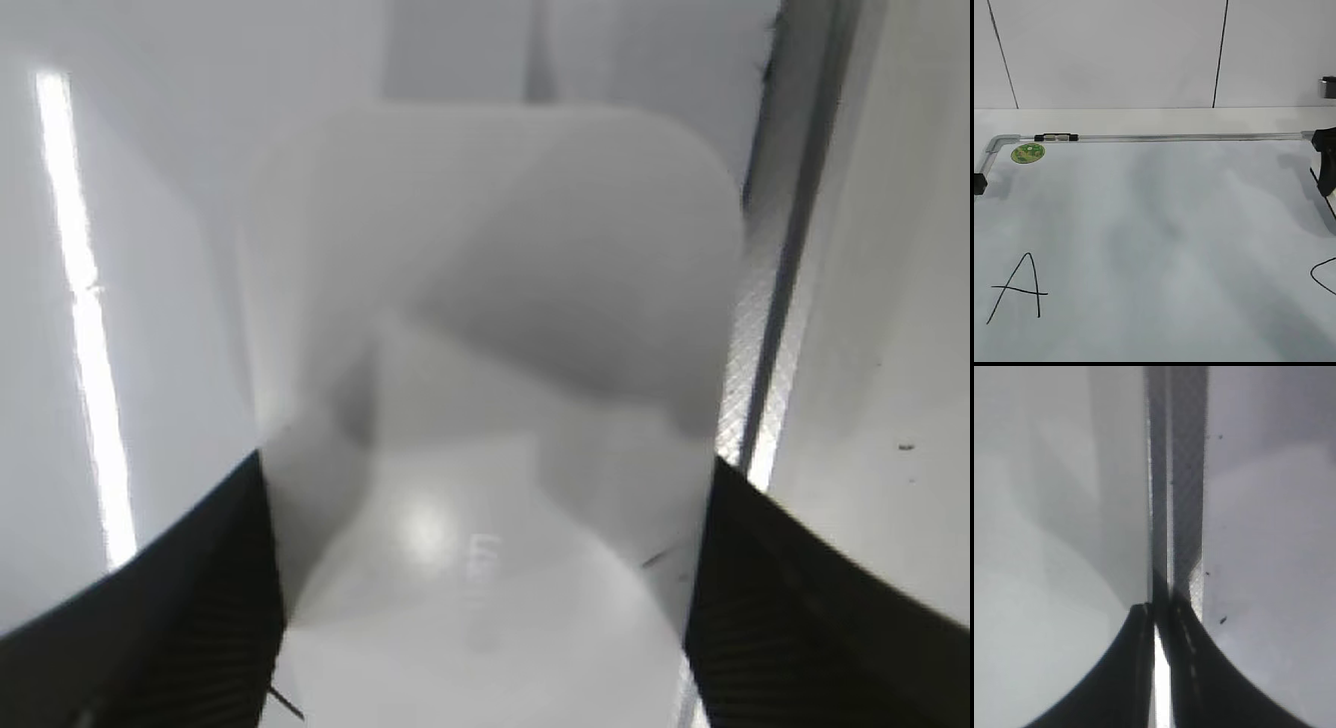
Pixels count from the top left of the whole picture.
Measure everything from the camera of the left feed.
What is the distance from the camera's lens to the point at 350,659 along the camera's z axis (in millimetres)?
111

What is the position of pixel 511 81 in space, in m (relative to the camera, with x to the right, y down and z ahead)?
(0.004, -0.048, 0.142)

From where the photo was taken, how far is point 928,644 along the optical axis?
69mm

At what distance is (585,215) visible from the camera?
88 millimetres

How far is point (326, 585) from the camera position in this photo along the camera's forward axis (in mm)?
106

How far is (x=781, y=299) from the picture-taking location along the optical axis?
0.513ft

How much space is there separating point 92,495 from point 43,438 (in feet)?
0.062

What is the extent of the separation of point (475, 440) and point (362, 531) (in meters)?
0.021

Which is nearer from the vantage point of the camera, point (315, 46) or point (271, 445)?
point (271, 445)

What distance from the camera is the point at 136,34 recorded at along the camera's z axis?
0.145 metres

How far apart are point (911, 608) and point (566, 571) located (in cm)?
4.2

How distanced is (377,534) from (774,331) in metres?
0.100

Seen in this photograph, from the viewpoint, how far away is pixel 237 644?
9.2 cm

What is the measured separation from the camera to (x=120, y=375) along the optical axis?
17.6 cm

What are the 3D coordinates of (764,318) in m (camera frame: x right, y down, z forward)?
(0.058, -0.004, 0.157)

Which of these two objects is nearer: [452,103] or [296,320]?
[296,320]

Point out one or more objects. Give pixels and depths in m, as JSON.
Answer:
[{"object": "eraser", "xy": [485, 379], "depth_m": 0.093}]

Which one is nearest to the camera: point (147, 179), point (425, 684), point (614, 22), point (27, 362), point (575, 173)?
point (575, 173)
